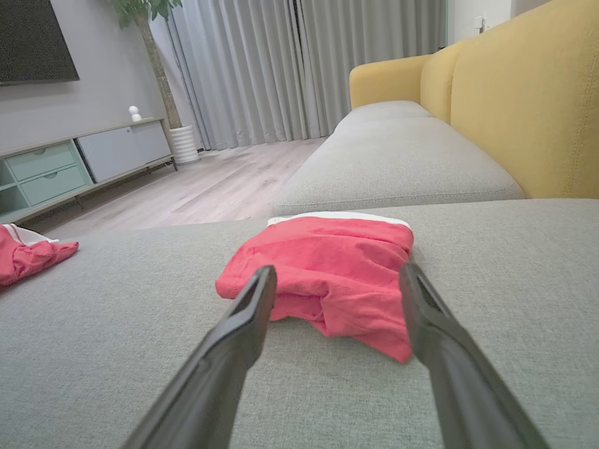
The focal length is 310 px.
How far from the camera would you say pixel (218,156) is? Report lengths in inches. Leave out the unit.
142.0

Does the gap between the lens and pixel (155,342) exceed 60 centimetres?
nope

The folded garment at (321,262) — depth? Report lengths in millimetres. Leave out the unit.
254

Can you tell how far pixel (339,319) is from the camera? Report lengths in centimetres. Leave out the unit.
20.5

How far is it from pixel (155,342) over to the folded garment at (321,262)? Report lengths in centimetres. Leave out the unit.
15.8

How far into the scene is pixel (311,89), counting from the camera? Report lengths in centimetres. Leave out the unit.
363.6

